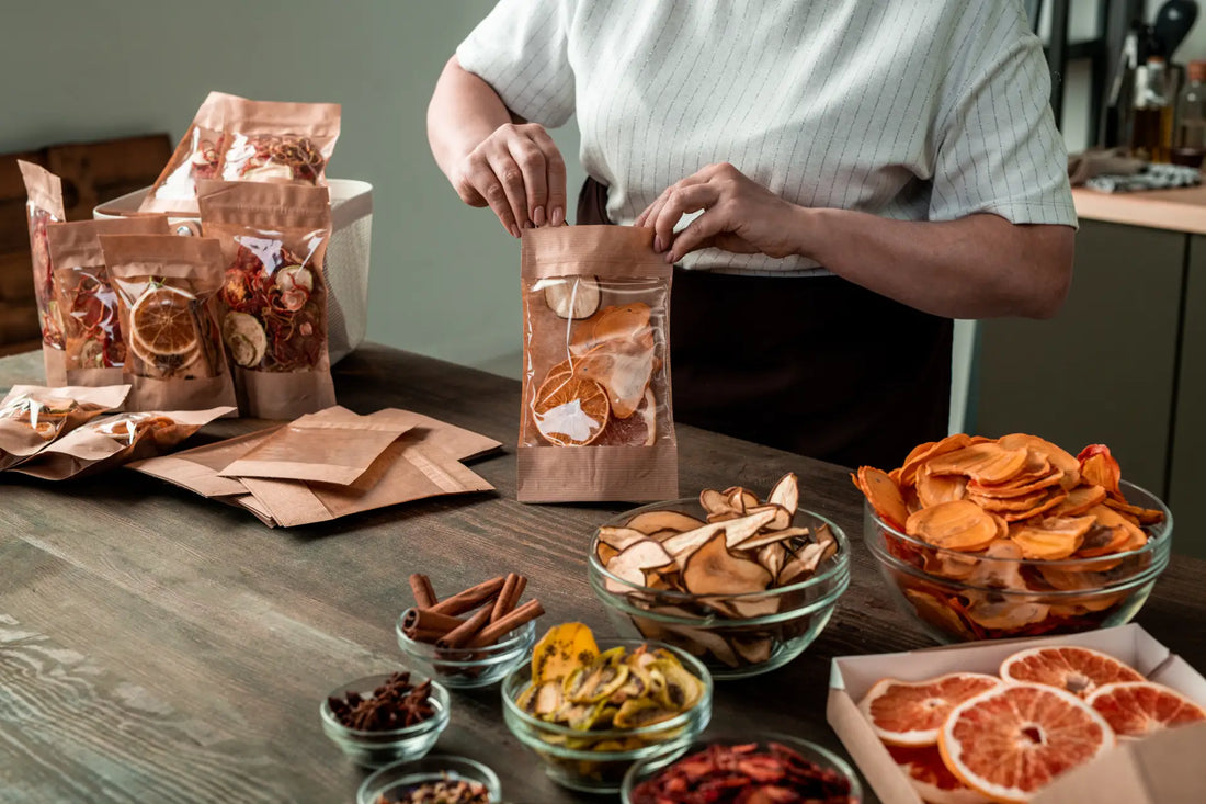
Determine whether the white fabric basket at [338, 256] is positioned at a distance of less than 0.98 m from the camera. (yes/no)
No
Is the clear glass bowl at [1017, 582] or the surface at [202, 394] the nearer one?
The clear glass bowl at [1017, 582]
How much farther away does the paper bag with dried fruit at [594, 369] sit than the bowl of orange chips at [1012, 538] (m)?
Around 0.28 m
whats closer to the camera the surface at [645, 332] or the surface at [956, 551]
The surface at [956, 551]
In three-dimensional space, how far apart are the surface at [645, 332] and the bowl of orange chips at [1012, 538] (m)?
Around 0.38 m
